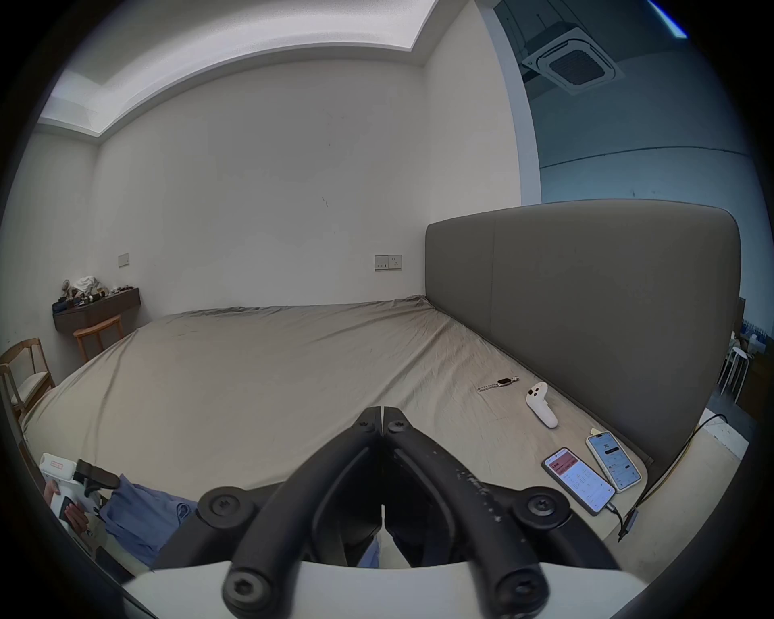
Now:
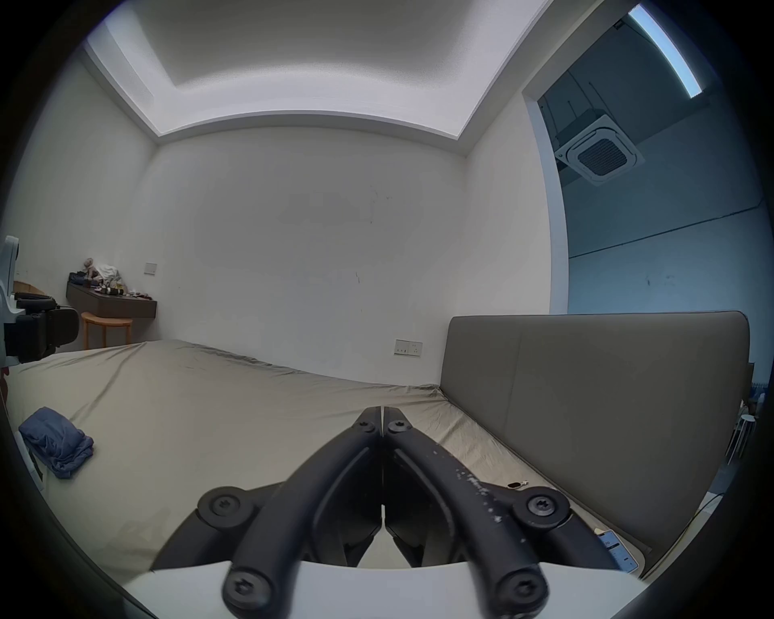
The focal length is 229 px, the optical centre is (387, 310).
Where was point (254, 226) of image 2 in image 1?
[212, 179]
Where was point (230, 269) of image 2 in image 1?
[198, 228]
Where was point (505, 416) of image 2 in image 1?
[489, 314]
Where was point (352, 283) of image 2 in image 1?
[320, 208]
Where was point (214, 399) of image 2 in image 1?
[209, 353]
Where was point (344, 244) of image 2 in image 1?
[306, 171]
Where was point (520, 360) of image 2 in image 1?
[496, 255]
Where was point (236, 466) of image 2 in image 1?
[236, 405]
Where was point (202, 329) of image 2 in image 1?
[187, 295]
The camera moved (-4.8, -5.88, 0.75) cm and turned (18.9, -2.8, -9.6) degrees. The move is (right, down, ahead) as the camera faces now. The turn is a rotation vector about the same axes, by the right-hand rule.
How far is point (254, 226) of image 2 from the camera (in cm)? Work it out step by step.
Match in image 1: (212, 179)
Lens distortion: too large to triangulate
Depth by eye ≈ 135.8 cm
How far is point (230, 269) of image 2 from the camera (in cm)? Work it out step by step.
Match in image 1: (198, 228)
Lens distortion: too large to triangulate
Depth by eye ≈ 132.7 cm
